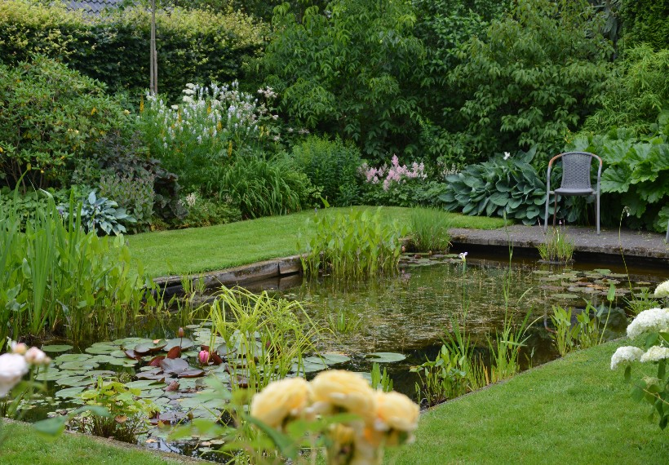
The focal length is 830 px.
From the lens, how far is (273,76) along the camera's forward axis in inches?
528

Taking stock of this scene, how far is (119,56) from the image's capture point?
1220cm

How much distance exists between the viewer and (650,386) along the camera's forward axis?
280 centimetres

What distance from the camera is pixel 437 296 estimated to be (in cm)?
691

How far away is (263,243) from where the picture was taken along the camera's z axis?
866cm

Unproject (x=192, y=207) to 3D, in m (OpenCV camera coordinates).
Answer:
(-1.72, -0.30, 10.07)

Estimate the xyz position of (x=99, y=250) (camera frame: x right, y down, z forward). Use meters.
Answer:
(-1.59, 0.12, 5.61)

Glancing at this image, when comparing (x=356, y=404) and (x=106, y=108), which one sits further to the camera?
(x=106, y=108)

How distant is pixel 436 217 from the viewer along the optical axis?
9.02 meters

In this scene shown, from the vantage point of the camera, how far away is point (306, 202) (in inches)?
450

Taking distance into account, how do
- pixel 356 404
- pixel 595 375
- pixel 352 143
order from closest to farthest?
pixel 356 404, pixel 595 375, pixel 352 143

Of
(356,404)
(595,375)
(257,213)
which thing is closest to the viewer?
(356,404)

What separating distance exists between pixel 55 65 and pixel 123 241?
511 centimetres

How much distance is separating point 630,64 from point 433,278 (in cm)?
586

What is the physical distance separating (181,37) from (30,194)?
493 cm

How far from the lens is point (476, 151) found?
42.1 ft

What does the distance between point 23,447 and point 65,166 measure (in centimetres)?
685

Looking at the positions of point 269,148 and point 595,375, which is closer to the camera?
point 595,375

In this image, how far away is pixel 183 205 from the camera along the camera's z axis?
10.1 meters

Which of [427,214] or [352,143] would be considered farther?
[352,143]

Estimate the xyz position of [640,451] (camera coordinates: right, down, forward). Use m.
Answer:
(1.18, 0.84, 3.20)

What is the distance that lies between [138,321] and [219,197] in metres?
4.72

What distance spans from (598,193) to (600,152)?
2.55 ft
